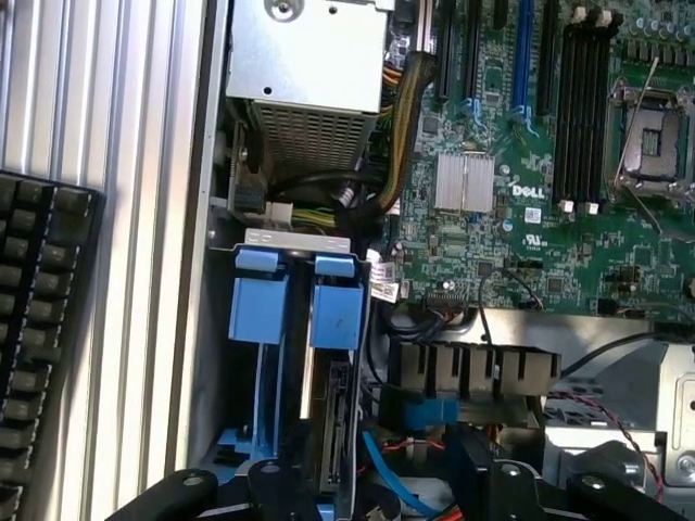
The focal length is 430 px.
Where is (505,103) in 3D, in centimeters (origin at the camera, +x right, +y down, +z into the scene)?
(12.2, -12.5, 32.8)

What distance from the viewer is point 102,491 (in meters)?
0.323

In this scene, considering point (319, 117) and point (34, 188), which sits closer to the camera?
point (319, 117)

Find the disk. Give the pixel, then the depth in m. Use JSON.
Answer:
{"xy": [338, 423], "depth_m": 0.184}

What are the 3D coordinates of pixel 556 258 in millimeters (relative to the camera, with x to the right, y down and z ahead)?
(163, -5, 330)

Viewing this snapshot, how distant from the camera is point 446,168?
1.020 ft

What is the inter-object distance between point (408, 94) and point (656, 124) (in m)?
0.235

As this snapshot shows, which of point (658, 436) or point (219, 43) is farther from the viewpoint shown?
point (658, 436)

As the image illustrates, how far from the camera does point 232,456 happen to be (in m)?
0.210

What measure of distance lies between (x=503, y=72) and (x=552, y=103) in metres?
0.045

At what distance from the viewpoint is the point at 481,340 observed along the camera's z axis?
33.7 centimetres

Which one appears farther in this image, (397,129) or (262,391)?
(397,129)

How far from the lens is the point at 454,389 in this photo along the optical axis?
24.6 centimetres

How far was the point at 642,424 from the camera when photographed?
0.259 m

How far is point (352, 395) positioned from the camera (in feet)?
0.606

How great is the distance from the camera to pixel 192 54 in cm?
32.9

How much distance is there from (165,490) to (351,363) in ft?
0.350

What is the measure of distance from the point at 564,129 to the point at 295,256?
0.260 m
